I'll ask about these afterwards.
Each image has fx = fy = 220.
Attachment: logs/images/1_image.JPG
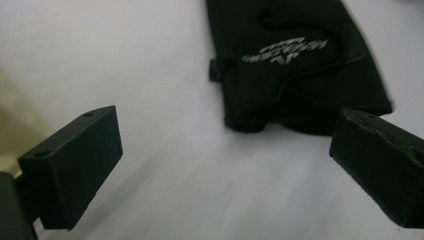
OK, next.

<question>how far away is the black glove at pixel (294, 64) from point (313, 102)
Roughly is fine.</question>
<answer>0.03m.</answer>
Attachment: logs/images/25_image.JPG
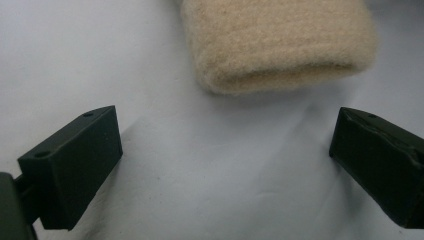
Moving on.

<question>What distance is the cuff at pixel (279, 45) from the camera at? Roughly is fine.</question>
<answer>0.08m.</answer>
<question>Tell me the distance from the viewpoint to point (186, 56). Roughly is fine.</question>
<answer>0.12m.</answer>
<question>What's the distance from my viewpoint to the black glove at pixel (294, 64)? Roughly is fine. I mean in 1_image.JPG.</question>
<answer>0.13m.</answer>
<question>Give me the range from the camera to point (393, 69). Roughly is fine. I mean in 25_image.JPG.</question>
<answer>0.12m.</answer>
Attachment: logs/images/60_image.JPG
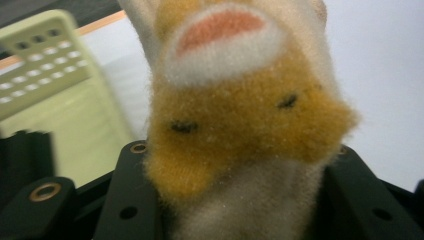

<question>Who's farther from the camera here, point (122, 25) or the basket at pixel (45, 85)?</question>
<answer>Point (122, 25).</answer>
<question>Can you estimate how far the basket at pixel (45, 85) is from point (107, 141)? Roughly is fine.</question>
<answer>0.10m.</answer>
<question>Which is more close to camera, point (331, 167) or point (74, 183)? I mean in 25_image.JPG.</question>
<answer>Point (74, 183).</answer>
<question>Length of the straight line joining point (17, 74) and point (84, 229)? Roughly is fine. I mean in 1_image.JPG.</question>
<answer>0.11m.</answer>
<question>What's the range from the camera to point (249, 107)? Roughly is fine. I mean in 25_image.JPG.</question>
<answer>0.11m.</answer>
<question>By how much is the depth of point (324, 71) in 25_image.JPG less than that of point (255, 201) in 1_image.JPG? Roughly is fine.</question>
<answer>0.04m.</answer>
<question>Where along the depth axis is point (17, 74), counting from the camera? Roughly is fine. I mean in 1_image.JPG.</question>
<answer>0.15m.</answer>
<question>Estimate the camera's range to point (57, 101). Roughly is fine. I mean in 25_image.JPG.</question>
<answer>0.11m.</answer>
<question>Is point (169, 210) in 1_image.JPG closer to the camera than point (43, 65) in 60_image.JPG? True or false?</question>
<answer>True.</answer>
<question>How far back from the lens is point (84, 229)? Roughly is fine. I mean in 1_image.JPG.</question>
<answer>0.11m.</answer>
